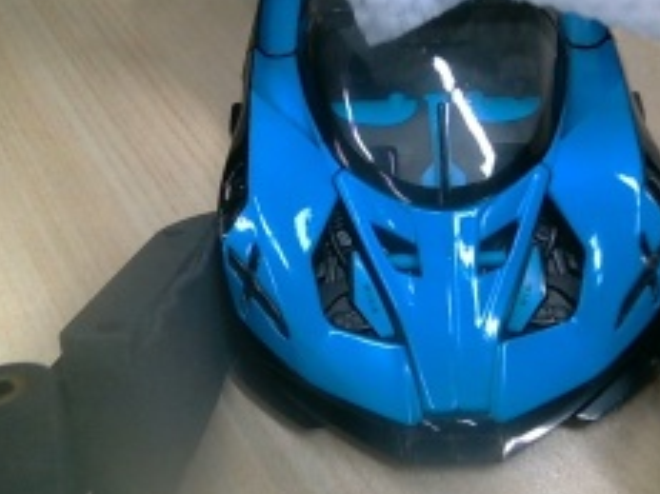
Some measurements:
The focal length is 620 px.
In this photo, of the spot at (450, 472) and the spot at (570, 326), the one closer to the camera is the spot at (570, 326).
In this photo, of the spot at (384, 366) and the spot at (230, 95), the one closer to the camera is the spot at (384, 366).
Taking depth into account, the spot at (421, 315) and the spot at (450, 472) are 3.2 cm apart.
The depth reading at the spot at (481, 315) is 7.5 cm.
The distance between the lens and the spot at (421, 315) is 7.6 cm.
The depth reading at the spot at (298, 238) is 8.0 cm.
